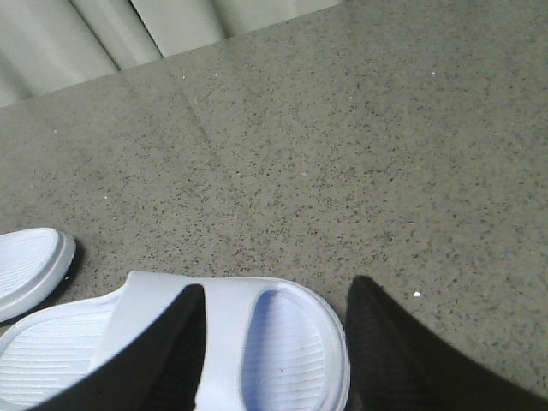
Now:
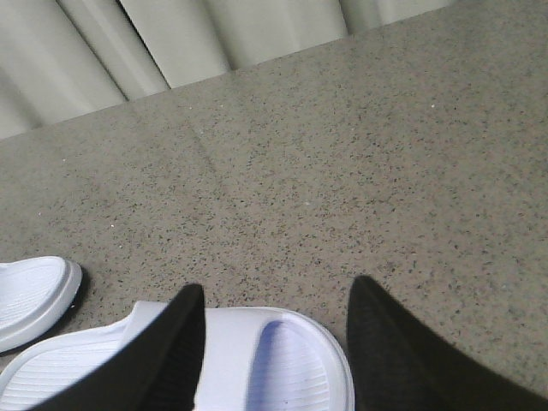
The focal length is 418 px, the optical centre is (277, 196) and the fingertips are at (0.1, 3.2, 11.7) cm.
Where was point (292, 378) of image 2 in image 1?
[288, 346]
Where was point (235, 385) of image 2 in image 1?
[230, 354]
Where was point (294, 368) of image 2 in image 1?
[290, 337]
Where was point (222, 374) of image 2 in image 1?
[217, 343]
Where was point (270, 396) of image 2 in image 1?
[265, 365]
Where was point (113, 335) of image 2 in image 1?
[107, 305]
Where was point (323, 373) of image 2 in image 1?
[319, 341]
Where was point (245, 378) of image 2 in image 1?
[240, 347]
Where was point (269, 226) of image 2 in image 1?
[265, 197]
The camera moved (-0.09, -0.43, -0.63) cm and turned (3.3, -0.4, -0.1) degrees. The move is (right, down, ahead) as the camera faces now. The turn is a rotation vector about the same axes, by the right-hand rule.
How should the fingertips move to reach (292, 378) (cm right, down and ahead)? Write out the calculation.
Match in image 1: (288, 346)
Lens distortion: small
Corrected for the turn = (288, 346) rotated by (-3.3, 0.4, 0.1) degrees = (291, 374)
Parallax in y = 374 - 378 = -4 px, too small to triangulate
Depth ≈ 23.3 cm
Right of the camera = (x - centre x) × depth / focal length = (292 - 277) × 23.3 / 418 = 0.8 cm
Down from the camera = (y - centre y) × depth / focal length = (378 - 196) × 23.3 / 418 = 10.1 cm
From the fingertips = (right, down, depth) - fingertips = (0.8, 10.1, 23.3) - (0.1, 3.2, 11.7) = (0.7, 6.9, 11.6) cm
Between the fingers? no
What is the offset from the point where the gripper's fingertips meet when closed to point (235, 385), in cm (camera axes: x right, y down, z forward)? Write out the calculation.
Match in image 1: (230, 354)
Lens distortion: small
Corrected for the turn = (230, 354) rotated by (-3.3, 0.4, 0.1) degrees = (232, 382)
Parallax in x = 232 - 235 = -3 px, too small to triangulate
Depth ≈ 21.0 cm
Right of the camera = (x - centre x) × depth / focal length = (235 - 277) × 21.0 / 418 = -2.1 cm
Down from the camera = (y - centre y) × depth / focal length = (385 - 196) × 21.0 / 418 = 9.5 cm
From the fingertips = (right, down, depth) - fingertips = (-2.1, 9.5, 21.0) - (0.1, 3.2, 11.7) = (-2.2, 6.3, 9.3) cm
Between the fingers? no
